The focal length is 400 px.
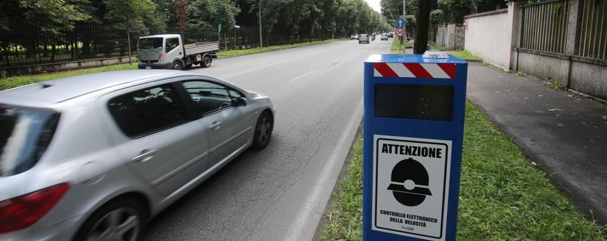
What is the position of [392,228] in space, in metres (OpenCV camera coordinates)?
(0.61, 0.74, 2.73)

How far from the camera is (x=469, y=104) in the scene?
9.16 metres

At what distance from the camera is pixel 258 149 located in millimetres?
5953

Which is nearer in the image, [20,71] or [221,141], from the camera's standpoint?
[221,141]

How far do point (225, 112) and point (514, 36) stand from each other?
47.6 feet

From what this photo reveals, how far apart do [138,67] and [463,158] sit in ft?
57.7

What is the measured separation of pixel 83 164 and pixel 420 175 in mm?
2358

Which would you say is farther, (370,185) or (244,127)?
(244,127)

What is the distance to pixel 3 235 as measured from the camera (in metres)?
2.44

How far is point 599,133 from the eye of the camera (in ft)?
21.3

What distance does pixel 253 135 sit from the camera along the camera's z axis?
571 cm

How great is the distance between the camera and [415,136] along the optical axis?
2510 mm

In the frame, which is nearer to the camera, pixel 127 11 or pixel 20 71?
pixel 20 71

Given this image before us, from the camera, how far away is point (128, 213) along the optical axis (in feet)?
10.5

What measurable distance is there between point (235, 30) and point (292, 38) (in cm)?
1435

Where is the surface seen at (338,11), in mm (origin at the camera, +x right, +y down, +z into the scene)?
(6356, -19898, 72562)

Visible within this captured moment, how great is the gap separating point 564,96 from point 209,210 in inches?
374

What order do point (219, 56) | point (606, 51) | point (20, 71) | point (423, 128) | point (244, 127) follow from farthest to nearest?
1. point (219, 56)
2. point (20, 71)
3. point (606, 51)
4. point (244, 127)
5. point (423, 128)

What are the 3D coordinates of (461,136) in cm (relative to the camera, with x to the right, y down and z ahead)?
(96, 10, 243)

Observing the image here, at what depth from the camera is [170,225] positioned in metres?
3.77

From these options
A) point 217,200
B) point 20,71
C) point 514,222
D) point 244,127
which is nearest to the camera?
point 514,222

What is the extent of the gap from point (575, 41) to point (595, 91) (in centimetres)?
182

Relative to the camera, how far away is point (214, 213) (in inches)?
157
